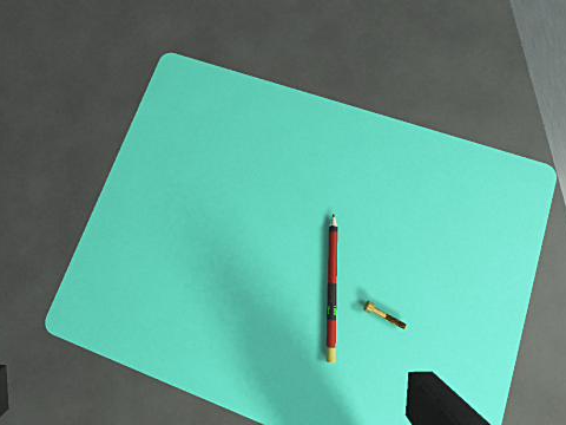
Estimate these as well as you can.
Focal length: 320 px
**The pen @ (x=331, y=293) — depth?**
The pen @ (x=331, y=293) lies at roughly 314 millimetres from the camera.

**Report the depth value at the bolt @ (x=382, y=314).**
The estimated depth of the bolt @ (x=382, y=314) from the camera is 313 millimetres.

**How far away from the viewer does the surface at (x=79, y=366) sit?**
The surface at (x=79, y=366) has a depth from the camera of 300 millimetres.

